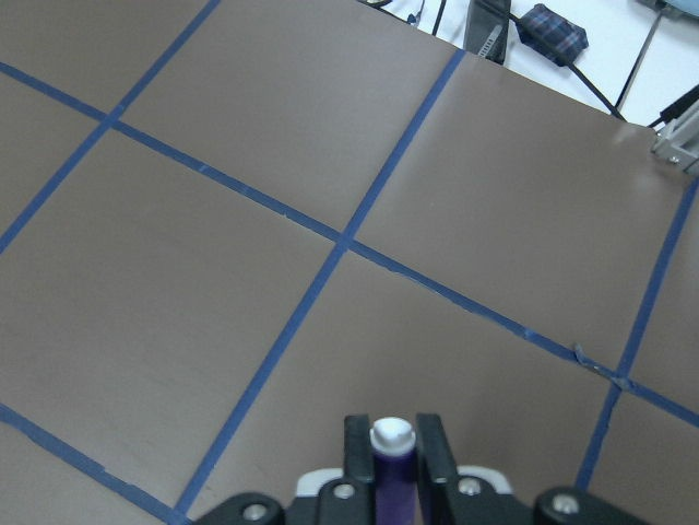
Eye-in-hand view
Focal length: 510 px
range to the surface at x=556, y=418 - 38.3 cm
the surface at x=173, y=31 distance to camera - 49.1 cm
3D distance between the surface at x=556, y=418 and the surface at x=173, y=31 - 48.7 cm
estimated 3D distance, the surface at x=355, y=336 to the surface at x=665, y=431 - 24.7 cm
